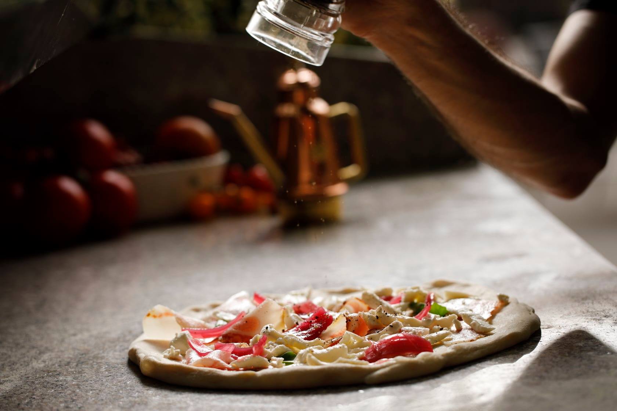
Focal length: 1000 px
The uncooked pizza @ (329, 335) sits 77.6 cm from the camera.
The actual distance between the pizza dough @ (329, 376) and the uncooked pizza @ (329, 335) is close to 5.8 cm.
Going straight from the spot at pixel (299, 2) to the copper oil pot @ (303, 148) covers 47.6 cm.
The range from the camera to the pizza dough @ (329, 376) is 72.3 cm.
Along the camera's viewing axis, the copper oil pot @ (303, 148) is 119.4 cm out.
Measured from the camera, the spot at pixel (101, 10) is 141.3 cm away.
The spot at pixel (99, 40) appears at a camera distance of 142.1 cm.
